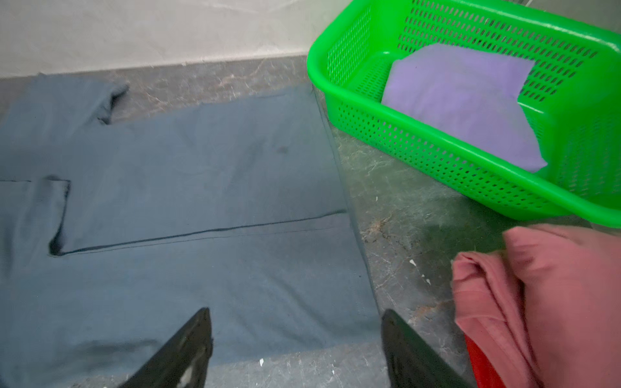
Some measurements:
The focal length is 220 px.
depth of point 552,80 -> About 31.3 cm.
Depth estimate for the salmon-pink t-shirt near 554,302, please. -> About 16.4 cm.
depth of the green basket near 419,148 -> About 26.3 cm.
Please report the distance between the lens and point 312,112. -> About 36.6 cm.
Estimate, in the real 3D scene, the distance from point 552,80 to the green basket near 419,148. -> About 24.6 cm.
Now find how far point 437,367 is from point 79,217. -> About 42.7 cm.
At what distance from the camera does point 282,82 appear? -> About 39.8 cm.
